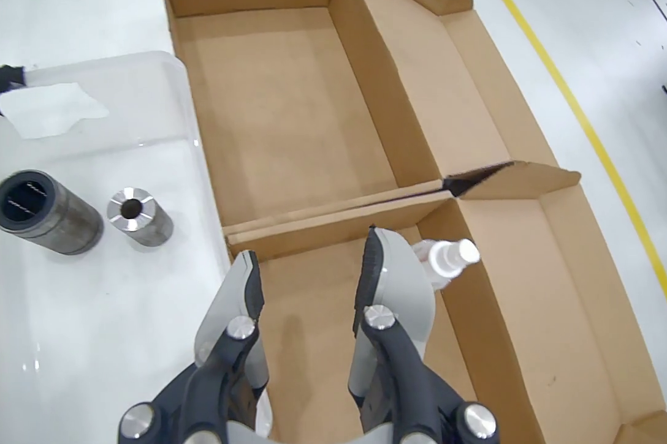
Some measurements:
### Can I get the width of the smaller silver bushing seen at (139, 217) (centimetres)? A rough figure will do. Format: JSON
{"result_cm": 4}

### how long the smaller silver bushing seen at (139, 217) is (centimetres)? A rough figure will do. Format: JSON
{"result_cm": 6}

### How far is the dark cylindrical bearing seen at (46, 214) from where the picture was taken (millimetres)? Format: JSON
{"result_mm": 205}

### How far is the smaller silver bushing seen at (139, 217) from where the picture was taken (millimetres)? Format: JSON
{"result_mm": 237}

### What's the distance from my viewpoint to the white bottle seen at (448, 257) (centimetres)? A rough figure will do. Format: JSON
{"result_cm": 19}

